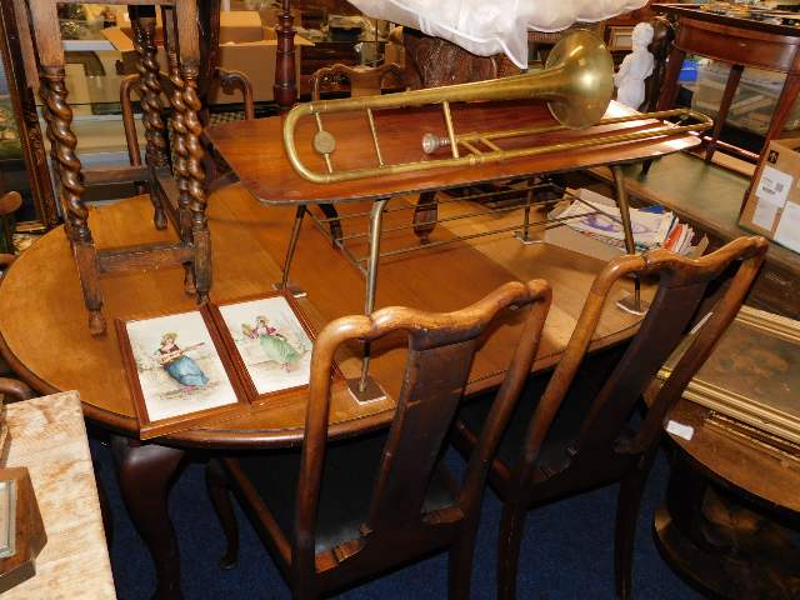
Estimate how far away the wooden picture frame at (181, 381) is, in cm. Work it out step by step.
Opposite edges: (159, 315), (186, 430)
Real size ≈ 21.2 cm
Size in the image = √((186 − 159)² + (430 − 315)²) = 118 px
Focal length ≈ 670 px
Depth = focal length × real size ÷ size in the image = 670 × 21.2 ÷ 118 = 120.4 cm
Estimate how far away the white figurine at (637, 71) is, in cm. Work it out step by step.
Opposite edges: (648, 22), (625, 105)
Real size ≈ 37.5 cm
Size in the image = √((648 − 625)² + (105 − 22)²) = 86 px
Depth = focal length × real size ÷ size in the image = 670 × 37.5 ÷ 86 = 292.2 cm
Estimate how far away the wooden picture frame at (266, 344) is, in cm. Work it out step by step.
Opposite edges: (254, 298), (296, 388)
Real size ≈ 19.7 cm
Size in the image = √((296 − 254)² + (388 − 298)²) = 99 px
Depth = focal length × real size ÷ size in the image = 670 × 19.7 ÷ 99 = 133.3 cm
